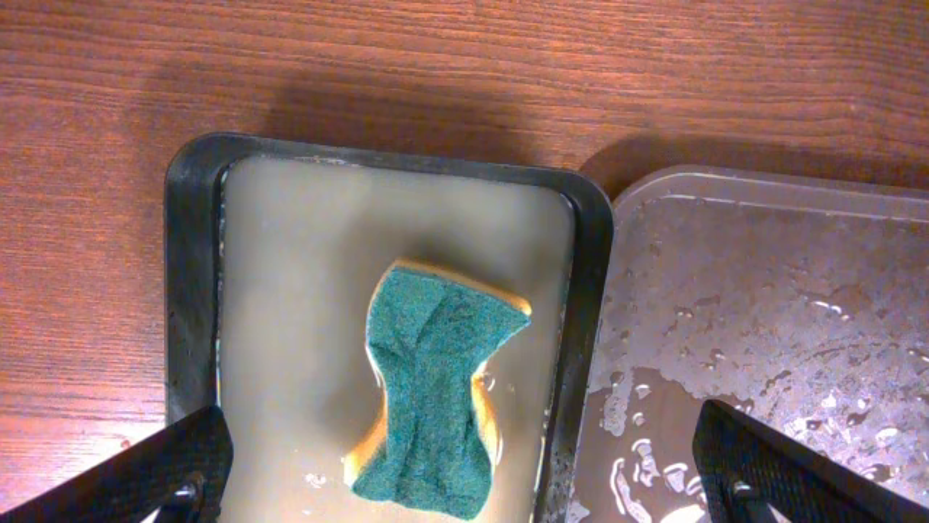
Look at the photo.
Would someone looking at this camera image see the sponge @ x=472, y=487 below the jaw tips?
Yes.
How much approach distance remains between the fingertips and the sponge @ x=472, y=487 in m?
Something like 0.084 m.
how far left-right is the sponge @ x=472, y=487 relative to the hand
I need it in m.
About 0.004 m right, I think.
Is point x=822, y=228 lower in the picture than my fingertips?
No.
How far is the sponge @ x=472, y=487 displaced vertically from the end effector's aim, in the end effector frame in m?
Around 0.124 m down, I think.
